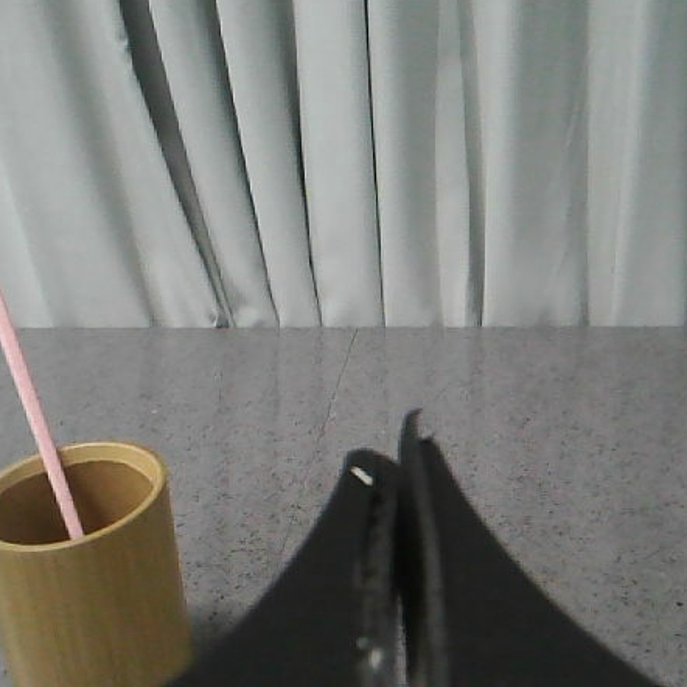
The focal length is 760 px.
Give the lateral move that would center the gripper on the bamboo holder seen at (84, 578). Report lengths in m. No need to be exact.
left: 0.12
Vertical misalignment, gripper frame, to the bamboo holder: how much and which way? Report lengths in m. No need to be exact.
down: 0.14
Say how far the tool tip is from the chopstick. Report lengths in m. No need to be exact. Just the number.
0.29
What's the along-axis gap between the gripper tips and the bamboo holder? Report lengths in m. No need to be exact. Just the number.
0.15
